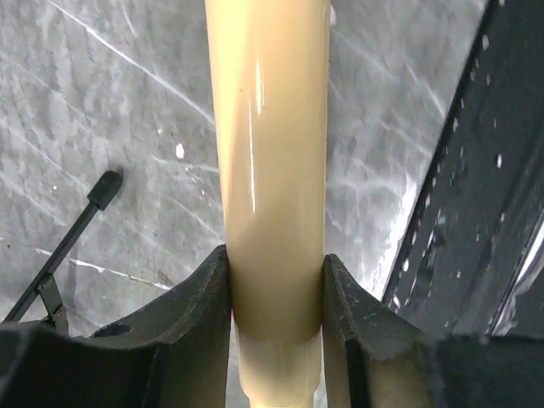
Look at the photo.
Between the spot at (x=52, y=11) and the spot at (x=321, y=76), the one that comes first in depth is the spot at (x=321, y=76).
The estimated depth of the spot at (x=75, y=310) from the camera is 26.3 cm.
The spot at (x=321, y=76) and the spot at (x=11, y=66) are 20.6 cm apart.
